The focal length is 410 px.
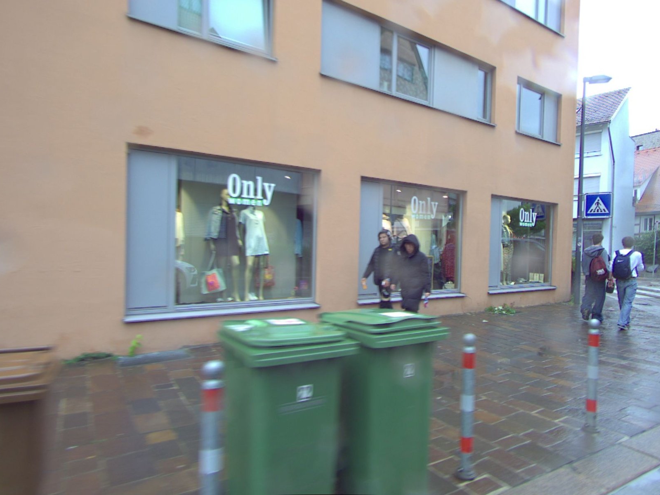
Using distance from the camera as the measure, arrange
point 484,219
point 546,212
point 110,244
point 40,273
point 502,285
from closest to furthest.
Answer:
point 40,273
point 110,244
point 484,219
point 502,285
point 546,212

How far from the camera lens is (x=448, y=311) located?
886 centimetres

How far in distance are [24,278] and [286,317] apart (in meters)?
3.52

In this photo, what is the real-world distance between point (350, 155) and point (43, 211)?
15.2 ft

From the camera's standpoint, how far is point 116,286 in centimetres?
524

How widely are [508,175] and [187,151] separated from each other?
7.71m

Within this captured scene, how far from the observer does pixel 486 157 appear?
946 centimetres

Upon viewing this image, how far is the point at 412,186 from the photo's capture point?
28.6 feet

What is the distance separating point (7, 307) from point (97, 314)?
911 millimetres

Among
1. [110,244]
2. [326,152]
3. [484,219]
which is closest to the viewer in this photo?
[110,244]

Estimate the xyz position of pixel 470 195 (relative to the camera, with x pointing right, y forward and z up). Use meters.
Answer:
(3.21, 9.24, 1.13)

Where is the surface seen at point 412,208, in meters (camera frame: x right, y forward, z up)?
(1.70, 8.39, 0.77)

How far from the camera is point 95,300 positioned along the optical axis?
201 inches

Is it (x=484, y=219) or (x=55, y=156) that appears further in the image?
(x=484, y=219)

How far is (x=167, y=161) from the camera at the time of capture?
5667 millimetres

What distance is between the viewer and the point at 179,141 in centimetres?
563

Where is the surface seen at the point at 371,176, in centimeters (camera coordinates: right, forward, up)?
(79, 768, 129)

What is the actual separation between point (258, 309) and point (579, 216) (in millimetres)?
9626

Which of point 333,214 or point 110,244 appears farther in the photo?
point 333,214

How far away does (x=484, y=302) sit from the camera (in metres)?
9.57

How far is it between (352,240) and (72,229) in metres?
4.30

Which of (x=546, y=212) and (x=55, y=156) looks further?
(x=546, y=212)

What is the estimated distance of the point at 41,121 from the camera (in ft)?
15.6
